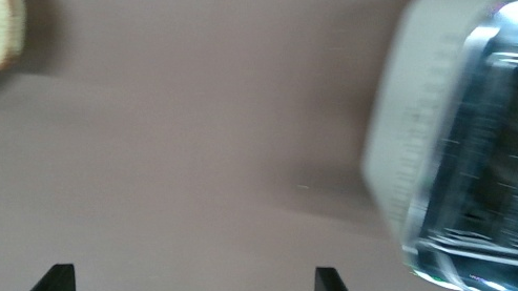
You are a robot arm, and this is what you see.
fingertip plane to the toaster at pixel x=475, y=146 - 13.5 centimeters
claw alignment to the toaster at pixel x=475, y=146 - 19.6 centimeters to the right, 3.0 centimeters up
